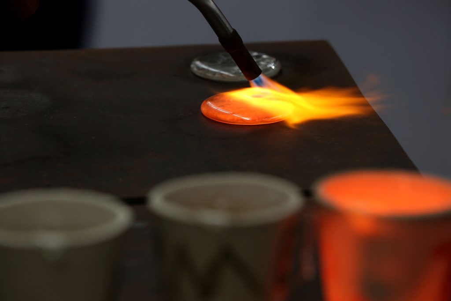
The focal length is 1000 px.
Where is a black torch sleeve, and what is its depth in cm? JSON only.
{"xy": [241, 55], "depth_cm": 88.7}
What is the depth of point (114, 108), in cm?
88.5
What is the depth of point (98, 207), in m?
0.57
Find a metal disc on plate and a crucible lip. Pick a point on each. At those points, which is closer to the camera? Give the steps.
Metal disc on plate: at (229, 68), depth ~ 98.6 cm
Crucible lip: at (225, 215), depth ~ 55.4 cm
Compare the depths: 55.4 < 98.6
Closer: crucible lip
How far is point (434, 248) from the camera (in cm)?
56.2
